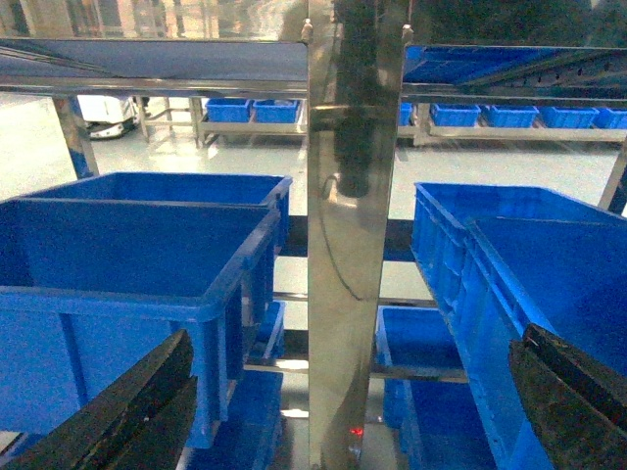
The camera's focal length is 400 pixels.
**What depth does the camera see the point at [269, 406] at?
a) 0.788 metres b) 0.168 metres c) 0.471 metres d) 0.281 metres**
a)

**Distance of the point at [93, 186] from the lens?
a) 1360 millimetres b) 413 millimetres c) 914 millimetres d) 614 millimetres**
c)

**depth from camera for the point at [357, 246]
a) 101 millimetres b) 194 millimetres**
b)

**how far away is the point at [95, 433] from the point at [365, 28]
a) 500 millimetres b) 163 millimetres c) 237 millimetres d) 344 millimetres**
b)

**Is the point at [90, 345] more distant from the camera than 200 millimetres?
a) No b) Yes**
b)

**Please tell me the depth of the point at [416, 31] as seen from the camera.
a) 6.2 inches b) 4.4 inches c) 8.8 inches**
a)

